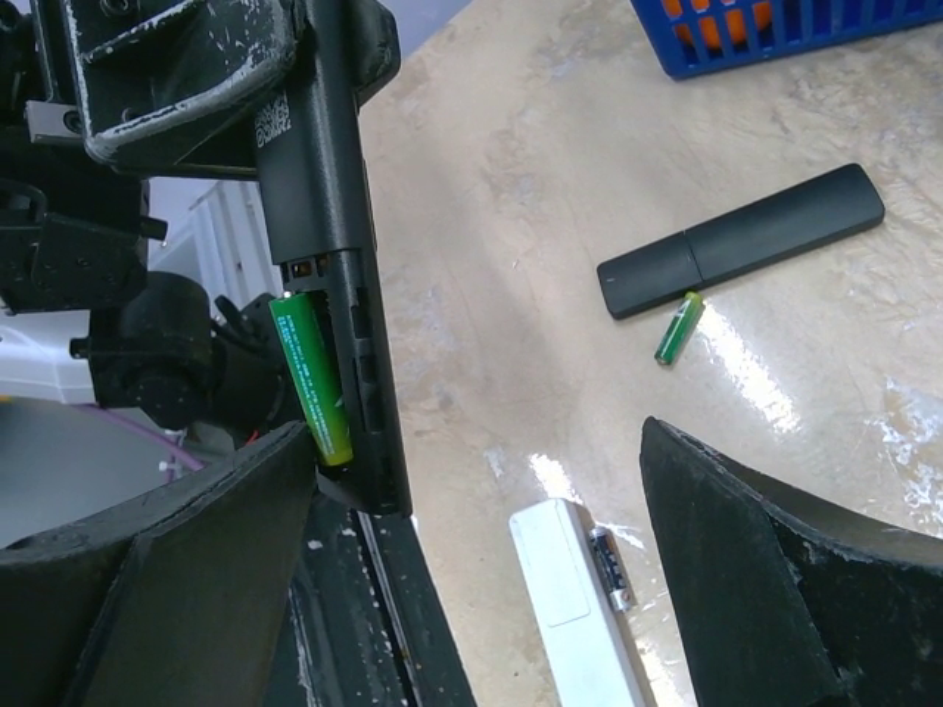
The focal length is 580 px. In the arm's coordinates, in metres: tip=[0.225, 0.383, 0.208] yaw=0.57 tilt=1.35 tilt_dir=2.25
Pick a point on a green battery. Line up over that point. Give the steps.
Green battery: pixel (292, 312)
Going straight down, the gripper lands at: (649, 537)
Error right in the picture ~ -0.024 m
Error up in the picture ~ 0.019 m
Picture right, in the arm's axes = (cos(yaw), sin(yaw)) = (cos(0.57), sin(0.57)) = (0.842, 0.540)
Picture up, in the arm's axes = (-sin(yaw), cos(yaw)) = (-0.540, 0.842)
Move = error right * picture right + error up * picture up = -0.024 * (0.842, 0.540) + 0.019 * (-0.540, 0.842) = (-0.030, 0.003) m
Goal = tip + move = (0.225, 0.383) + (-0.030, 0.003) = (0.195, 0.386) m
Length of the move = sqrt((-0.030)**2 + 0.003**2) = 0.030 m
Lined up before the move (within 0.02 m)? 0.030 >= 0.02, so no
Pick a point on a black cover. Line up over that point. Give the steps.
Black cover: pixel (836, 205)
Going straight down, the gripper lands at: (649, 537)
Error right in the picture ~ 0.124 m
Error up in the picture ~ 0.158 m
Picture right, in the arm's axes = (cos(yaw), sin(yaw)) = (cos(0.57), sin(0.57)) = (0.842, 0.540)
Picture up, in the arm's axes = (-sin(yaw), cos(yaw)) = (-0.540, 0.842)
Move = error right * picture right + error up * picture up = 0.124 * (0.842, 0.540) + 0.158 * (-0.540, 0.842) = (0.019, 0.200) m
Goal = tip + move = (0.225, 0.383) + (0.019, 0.200) = (0.244, 0.583) m
Length of the move = sqrt(0.019**2 + 0.200**2) = 0.201 m
Lined up before the move (within 0.02 m)? 0.201 >= 0.02, so no
